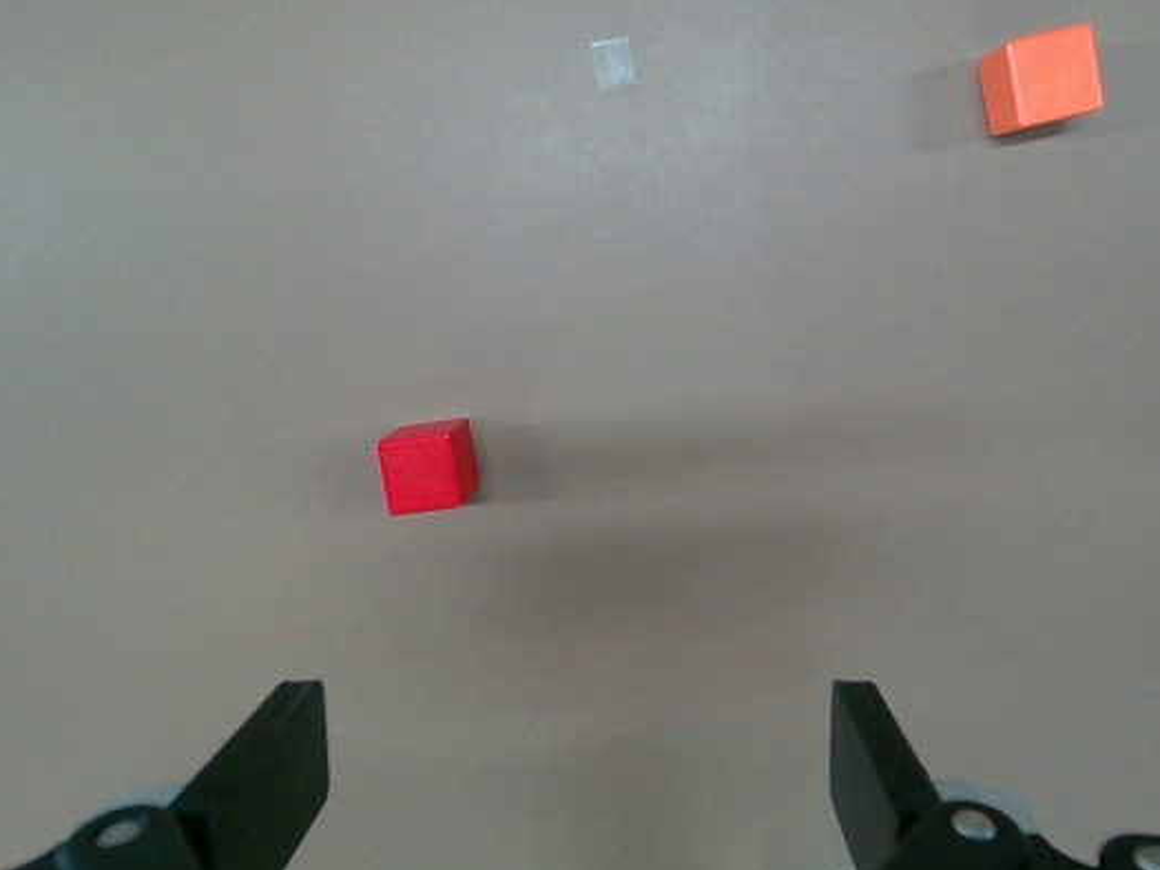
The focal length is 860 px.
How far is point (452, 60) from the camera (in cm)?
54.3
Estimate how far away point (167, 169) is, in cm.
55.7
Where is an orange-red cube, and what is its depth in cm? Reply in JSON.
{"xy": [1039, 78], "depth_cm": 49.4}
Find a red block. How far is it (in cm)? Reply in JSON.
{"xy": [423, 457], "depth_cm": 52.4}
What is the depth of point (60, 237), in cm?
56.5
